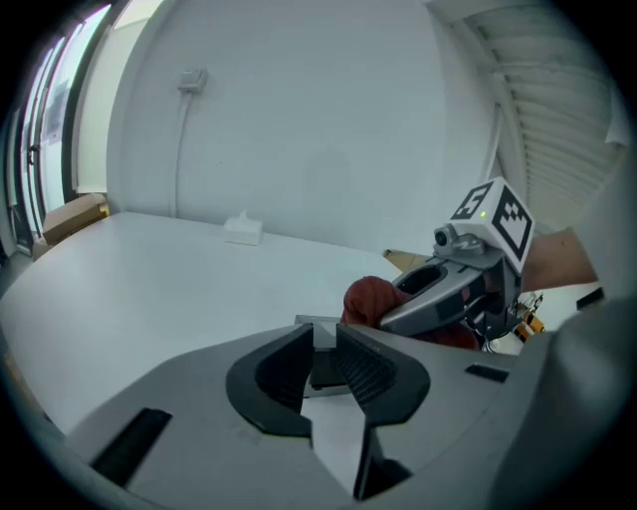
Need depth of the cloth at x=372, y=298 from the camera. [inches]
5.1
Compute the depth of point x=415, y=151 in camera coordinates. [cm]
59.7
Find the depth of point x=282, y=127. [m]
0.419
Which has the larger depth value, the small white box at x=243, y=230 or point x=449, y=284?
small white box at x=243, y=230
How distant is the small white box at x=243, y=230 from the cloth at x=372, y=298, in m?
0.364
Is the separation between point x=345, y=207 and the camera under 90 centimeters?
Yes.
